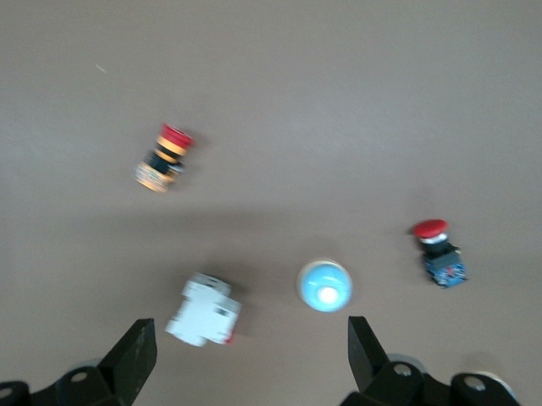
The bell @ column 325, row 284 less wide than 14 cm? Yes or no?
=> Yes.
